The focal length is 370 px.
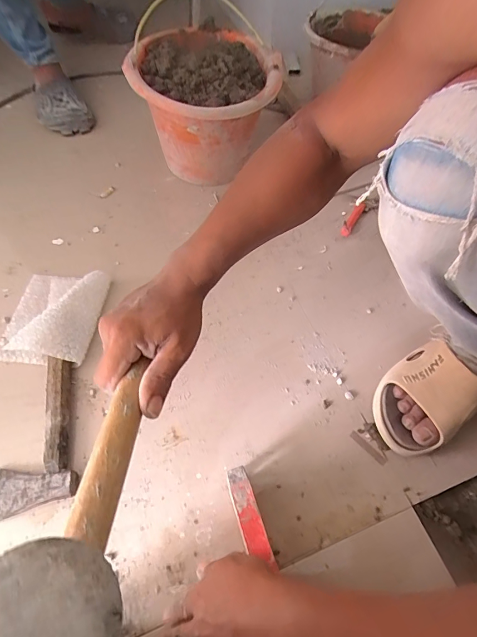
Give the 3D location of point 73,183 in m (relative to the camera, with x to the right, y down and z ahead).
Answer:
(-0.333, -0.274, 0.764)

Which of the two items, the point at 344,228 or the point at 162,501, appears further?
the point at 344,228

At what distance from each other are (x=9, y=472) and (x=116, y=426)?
304 mm

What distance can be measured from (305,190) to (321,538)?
394 millimetres

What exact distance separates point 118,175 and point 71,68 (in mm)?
324

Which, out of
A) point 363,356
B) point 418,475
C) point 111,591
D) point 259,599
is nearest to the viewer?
point 111,591

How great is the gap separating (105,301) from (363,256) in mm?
461

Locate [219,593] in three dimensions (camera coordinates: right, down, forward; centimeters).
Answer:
(-1.6, 23.1, 31.8)

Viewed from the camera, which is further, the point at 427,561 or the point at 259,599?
the point at 427,561

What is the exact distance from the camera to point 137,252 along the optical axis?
0.687 meters

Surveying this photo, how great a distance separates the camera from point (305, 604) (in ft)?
0.884

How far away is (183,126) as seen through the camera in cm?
64.4

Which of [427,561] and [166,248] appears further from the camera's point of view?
[166,248]

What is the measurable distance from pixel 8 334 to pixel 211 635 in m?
0.480

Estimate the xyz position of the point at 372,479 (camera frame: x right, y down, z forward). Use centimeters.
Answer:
(17.1, 20.4, 47.5)

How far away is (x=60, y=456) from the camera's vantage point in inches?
18.37

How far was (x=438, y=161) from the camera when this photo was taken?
21.3 cm

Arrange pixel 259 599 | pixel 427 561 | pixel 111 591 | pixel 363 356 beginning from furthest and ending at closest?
pixel 363 356, pixel 427 561, pixel 259 599, pixel 111 591

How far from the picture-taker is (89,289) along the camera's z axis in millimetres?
587

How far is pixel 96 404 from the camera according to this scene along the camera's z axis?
529 mm

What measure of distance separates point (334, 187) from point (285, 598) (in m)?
0.376

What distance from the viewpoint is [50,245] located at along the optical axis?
2.211 ft

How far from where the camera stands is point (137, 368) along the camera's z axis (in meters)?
0.311
